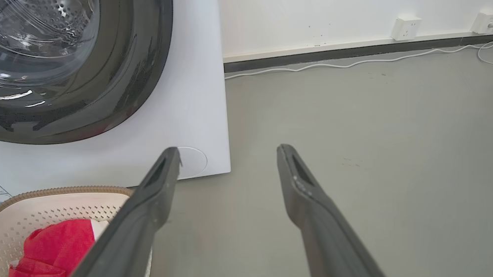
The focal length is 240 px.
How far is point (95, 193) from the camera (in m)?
0.462
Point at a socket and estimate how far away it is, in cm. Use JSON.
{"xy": [406, 23], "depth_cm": 101.2}
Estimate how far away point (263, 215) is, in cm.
55.1
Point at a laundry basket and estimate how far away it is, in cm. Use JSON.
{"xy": [36, 209], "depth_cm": 46.5}
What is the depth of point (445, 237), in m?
0.483
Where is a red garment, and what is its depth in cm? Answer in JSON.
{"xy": [58, 244], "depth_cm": 44.4}
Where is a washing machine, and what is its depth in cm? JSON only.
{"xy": [65, 60], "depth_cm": 37.7}
